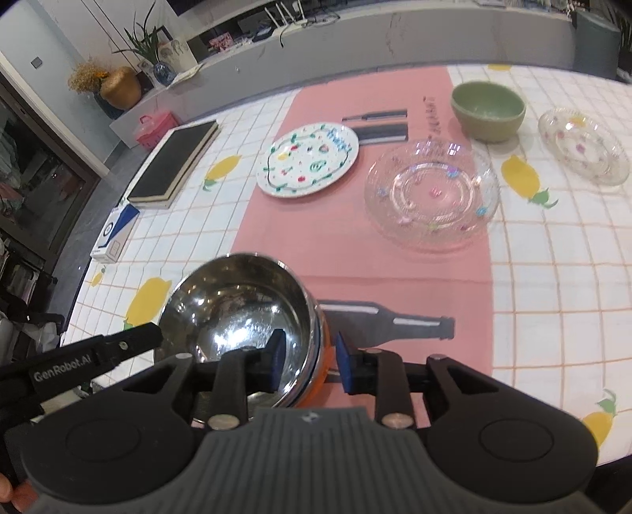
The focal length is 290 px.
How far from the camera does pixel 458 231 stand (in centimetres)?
25.9

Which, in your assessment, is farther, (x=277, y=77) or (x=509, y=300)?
(x=277, y=77)

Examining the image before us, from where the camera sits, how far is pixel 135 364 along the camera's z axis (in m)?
0.327

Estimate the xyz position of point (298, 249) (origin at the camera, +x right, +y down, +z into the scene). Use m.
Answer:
(-0.014, -0.019, 0.317)

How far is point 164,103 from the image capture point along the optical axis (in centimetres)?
156.0

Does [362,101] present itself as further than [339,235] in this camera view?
Yes

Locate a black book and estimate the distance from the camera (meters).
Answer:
[174,162], 0.493 meters

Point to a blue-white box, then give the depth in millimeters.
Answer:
(115, 233), 456 millimeters

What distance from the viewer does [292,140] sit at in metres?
0.407

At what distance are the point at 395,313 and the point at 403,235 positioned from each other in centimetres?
8.0

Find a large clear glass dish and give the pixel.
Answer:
(433, 195)

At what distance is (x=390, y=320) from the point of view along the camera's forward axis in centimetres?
24.5

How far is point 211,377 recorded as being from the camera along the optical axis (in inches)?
3.27

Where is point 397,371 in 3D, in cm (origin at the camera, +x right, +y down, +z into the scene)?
(2.5, 3.0, 8.0)

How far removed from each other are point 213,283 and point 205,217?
0.243 meters

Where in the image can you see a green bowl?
(488, 110)

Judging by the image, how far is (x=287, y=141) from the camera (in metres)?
0.409

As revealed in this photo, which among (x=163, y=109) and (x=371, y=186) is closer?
(x=371, y=186)

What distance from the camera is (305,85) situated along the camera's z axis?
4.344 feet

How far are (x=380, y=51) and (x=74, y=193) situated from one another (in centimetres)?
254.5

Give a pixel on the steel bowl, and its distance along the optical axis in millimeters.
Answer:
[237, 304], 195 millimeters

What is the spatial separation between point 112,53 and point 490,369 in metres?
2.512

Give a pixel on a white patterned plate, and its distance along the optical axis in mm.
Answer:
[308,160], 376 mm
